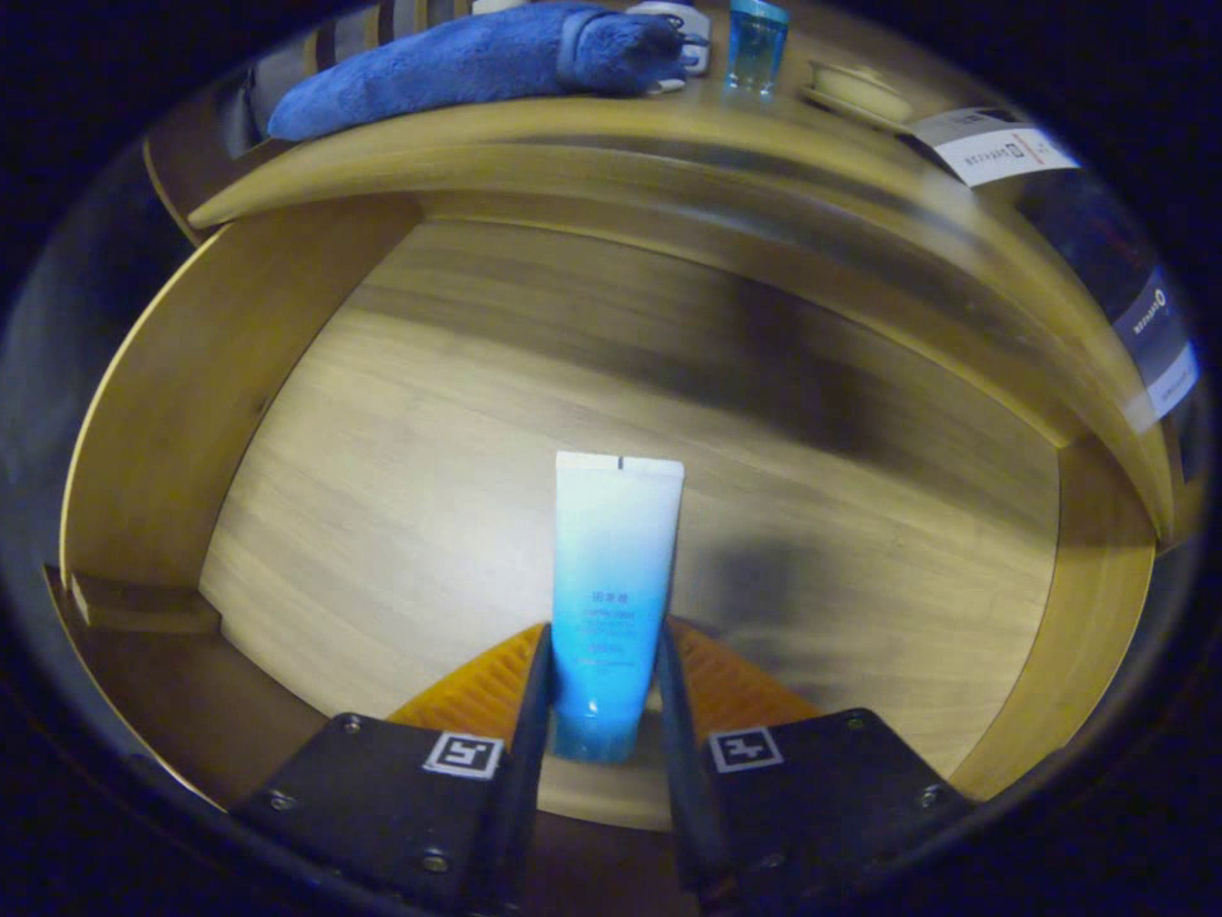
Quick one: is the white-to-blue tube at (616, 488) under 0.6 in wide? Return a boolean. false
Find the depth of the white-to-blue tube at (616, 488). 120 mm
